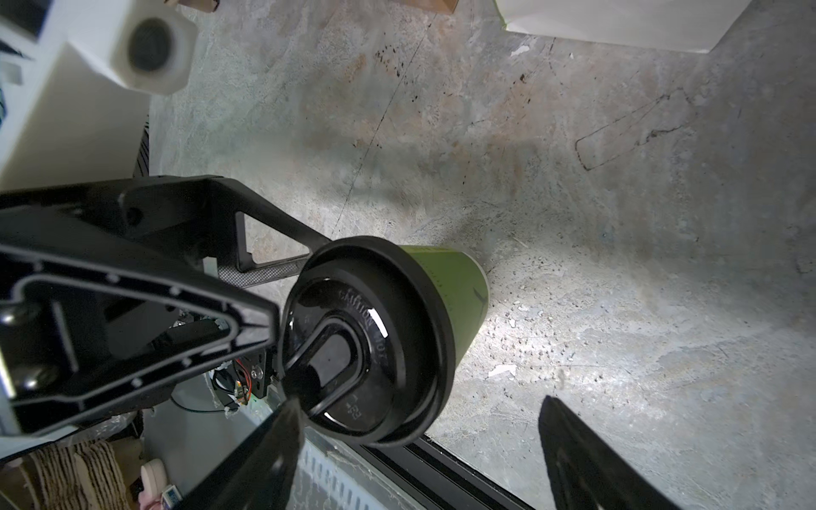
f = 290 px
**You're looking through the wrist camera. How would you move to aim straight at the black sip lid?**
left by 1.8 cm; up by 0.9 cm

**how much further forward from the fingertips to the black sip lid**
1.7 cm

